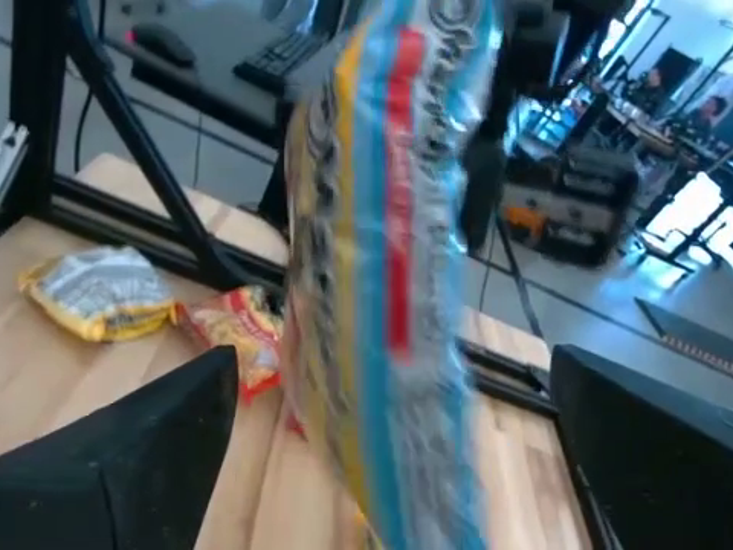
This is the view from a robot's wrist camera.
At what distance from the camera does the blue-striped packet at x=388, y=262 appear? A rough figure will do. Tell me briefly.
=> The depth of the blue-striped packet at x=388, y=262 is 12 centimeters.
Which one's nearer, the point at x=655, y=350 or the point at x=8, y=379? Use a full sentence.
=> Of the point at x=655, y=350 and the point at x=8, y=379, the camera is closer to the point at x=8, y=379.
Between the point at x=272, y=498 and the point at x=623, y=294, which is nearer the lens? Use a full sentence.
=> The point at x=623, y=294 and the point at x=272, y=498 differ in depth, and the closer of them is the point at x=272, y=498.
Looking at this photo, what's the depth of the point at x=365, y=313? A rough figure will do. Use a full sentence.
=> Along the camera's viewing axis, the point at x=365, y=313 is 12 centimeters out.
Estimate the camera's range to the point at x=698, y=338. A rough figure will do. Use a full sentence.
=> The distance from the camera to the point at x=698, y=338 is 338 centimeters.
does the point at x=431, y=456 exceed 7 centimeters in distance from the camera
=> yes
